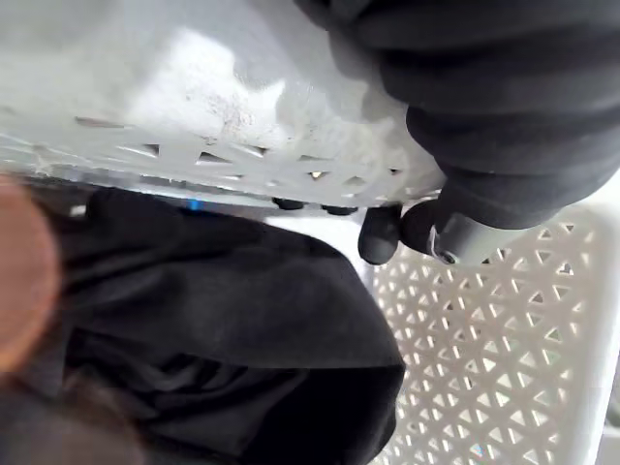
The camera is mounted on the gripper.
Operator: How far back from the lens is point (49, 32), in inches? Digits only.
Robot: 1.7
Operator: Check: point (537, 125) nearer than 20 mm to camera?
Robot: nope
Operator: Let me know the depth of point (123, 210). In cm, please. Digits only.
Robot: 12.0
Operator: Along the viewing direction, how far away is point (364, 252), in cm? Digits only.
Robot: 13.3
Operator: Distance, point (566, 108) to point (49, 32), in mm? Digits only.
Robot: 79
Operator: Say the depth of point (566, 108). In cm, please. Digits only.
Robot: 4.4
